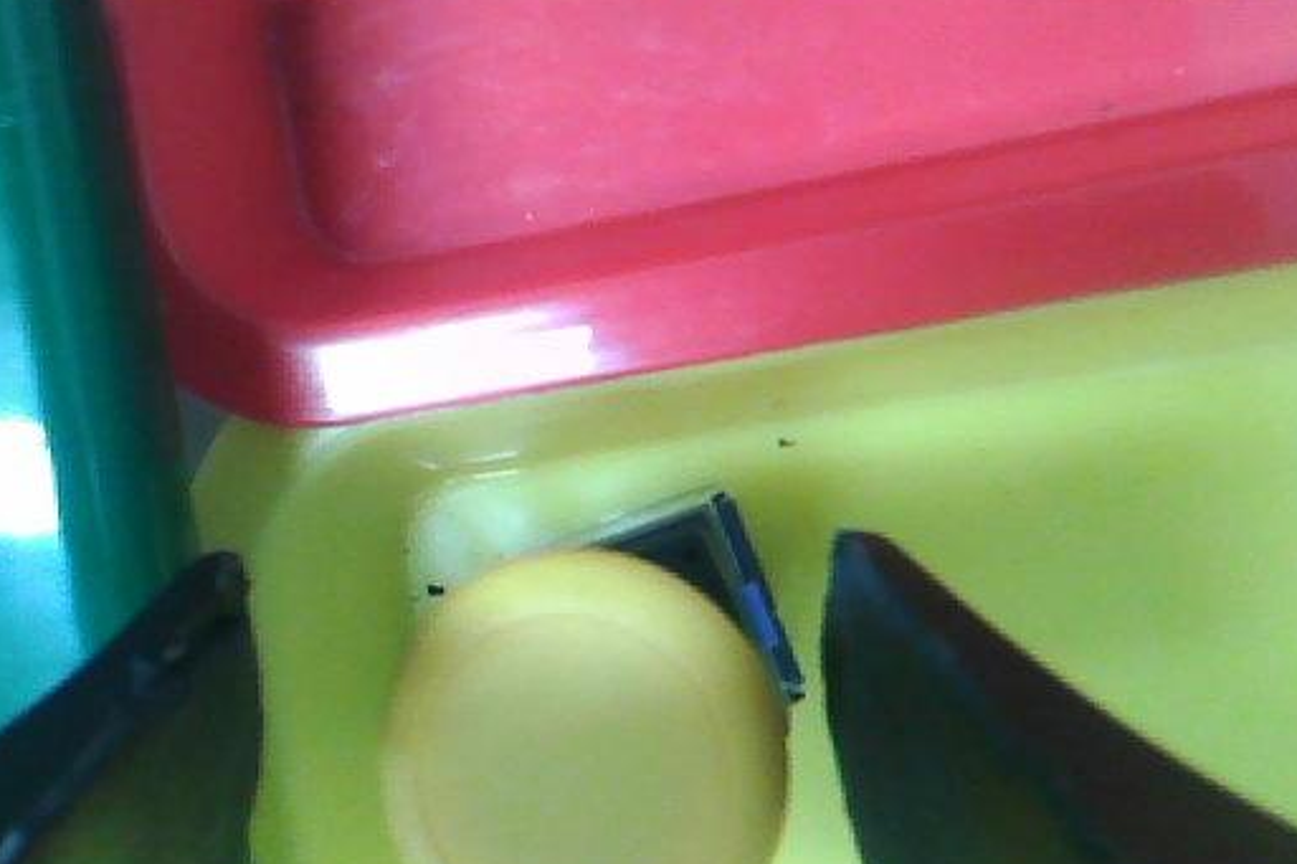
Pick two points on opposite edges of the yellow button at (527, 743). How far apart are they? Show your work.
True span: about 3.7 cm
Opposite edges: (386, 743), (784, 743)
Span in pixels = 784 - 386 = 398 px
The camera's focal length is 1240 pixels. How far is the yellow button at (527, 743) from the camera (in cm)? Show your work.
Distance = focal length * true span / span in pixels = 1240 * 3.7 / 398 = 11.5 cm
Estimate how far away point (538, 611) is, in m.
0.117
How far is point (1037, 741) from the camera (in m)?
0.079
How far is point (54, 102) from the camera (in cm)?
14.0
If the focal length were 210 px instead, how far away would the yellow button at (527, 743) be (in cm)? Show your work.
Distance = focal length * true span / span in pixels = 210 * 3.7 / 398 = 2.0 cm
